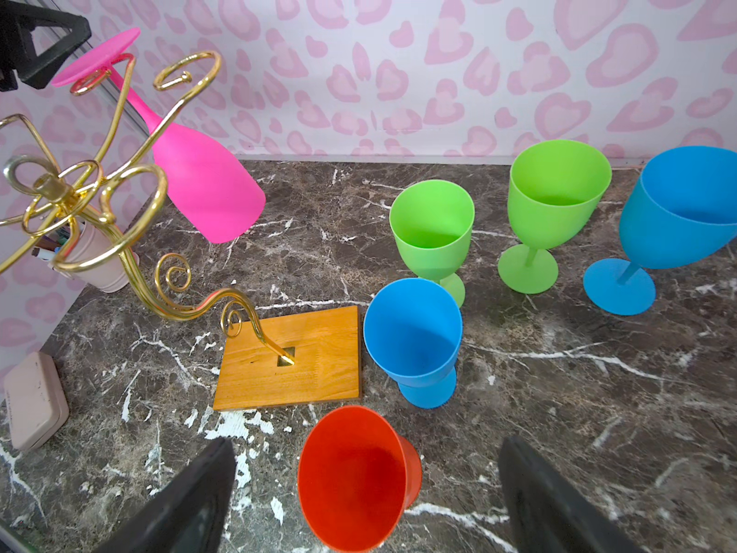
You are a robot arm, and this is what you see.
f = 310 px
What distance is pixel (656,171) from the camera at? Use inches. 11.4 inches
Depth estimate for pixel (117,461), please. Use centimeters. 44.6 centimeters
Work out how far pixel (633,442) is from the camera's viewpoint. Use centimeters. 32.1 centimeters
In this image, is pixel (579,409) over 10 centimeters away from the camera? yes
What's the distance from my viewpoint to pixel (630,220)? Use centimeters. 29.7 centimeters
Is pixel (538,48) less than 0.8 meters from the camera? yes
